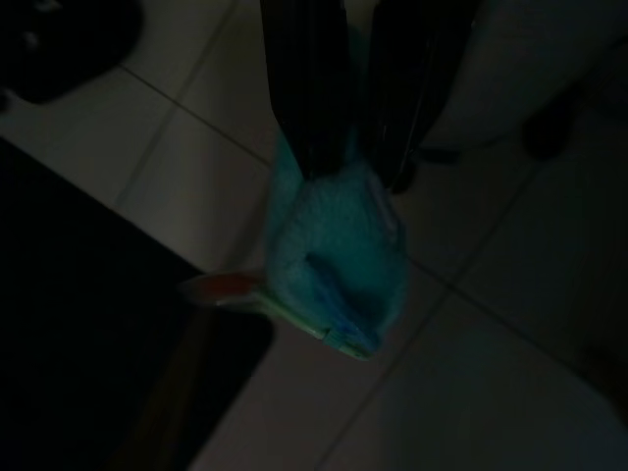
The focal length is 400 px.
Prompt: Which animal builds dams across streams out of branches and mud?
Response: The beaver

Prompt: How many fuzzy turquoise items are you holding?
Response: You are holding one fuzzy turquoise item.

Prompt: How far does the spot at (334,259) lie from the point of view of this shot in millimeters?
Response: 96mm, roughly.

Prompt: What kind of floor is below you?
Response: Pale tiles with dark grout lines

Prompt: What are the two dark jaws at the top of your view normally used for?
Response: Gripping and holding things

